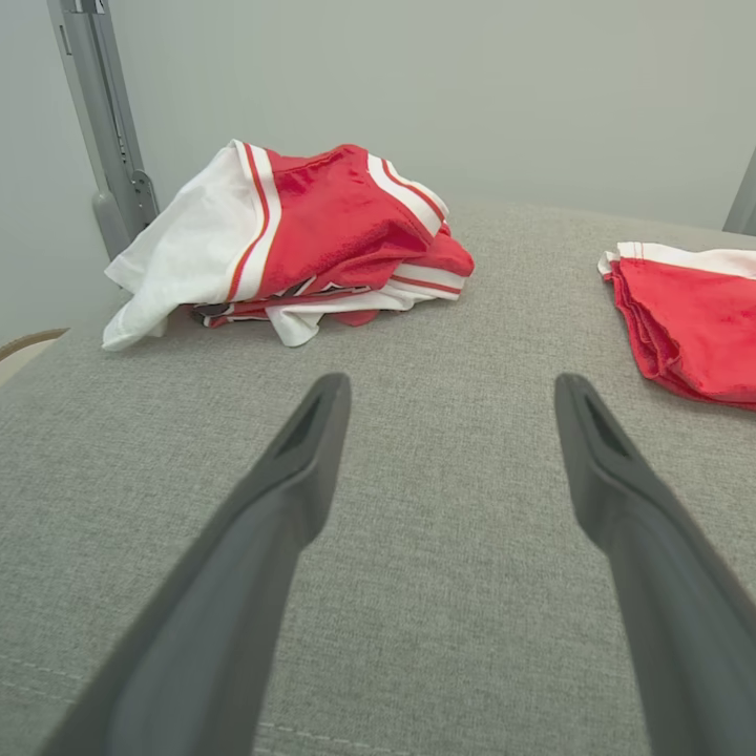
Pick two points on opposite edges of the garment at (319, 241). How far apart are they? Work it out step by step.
Physical size ≈ 19.6 cm
Opposite edges: (130, 246), (451, 238)
Size in pixels = sqrt((451 - 130)^2 + (246 - 238)^2) = 321 px
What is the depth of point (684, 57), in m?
0.68
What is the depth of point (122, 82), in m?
0.79
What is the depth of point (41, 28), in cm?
60.9
